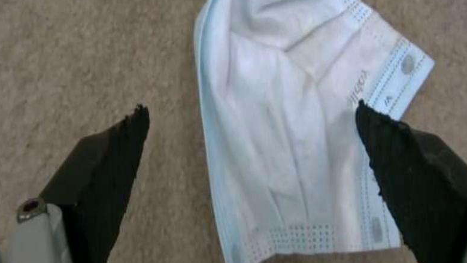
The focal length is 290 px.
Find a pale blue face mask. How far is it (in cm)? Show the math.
Pixel: (292, 49)
Endpoints: (201, 104), (426, 76)
Apparent size = √((426 - 201)² + (104 - 76)²) = 227 px
True size ≈ 11.1 cm
Distance from the camera = focal length · true size / apparent size = 290 · 11.1 / 227 = 14.2 cm
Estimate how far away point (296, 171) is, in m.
0.127
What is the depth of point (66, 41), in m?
0.138
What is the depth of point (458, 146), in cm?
14.8
